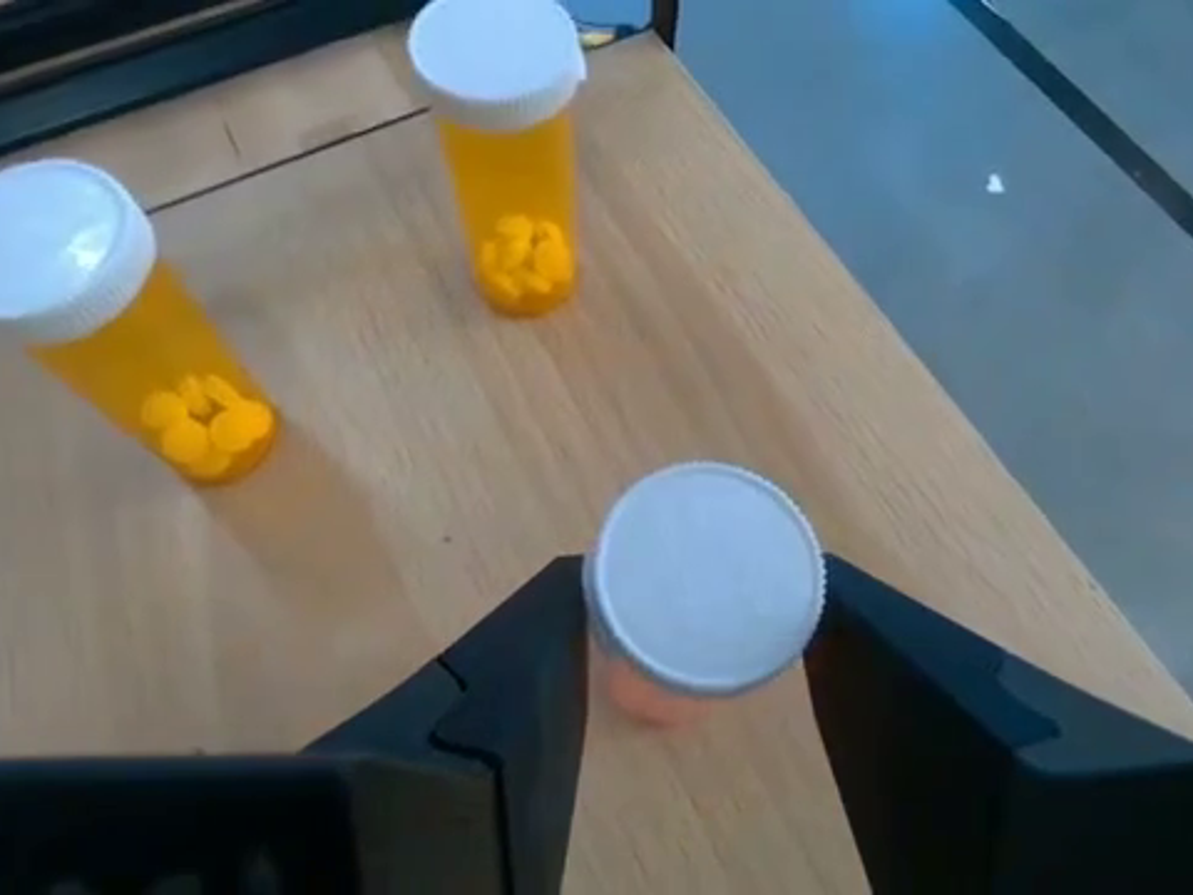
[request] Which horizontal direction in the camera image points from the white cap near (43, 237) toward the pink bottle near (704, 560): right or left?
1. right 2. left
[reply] 1
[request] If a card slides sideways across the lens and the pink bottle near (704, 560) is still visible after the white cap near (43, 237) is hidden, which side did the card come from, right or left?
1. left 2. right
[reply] 1
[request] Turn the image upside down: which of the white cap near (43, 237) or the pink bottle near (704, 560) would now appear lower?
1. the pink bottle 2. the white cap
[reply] 2
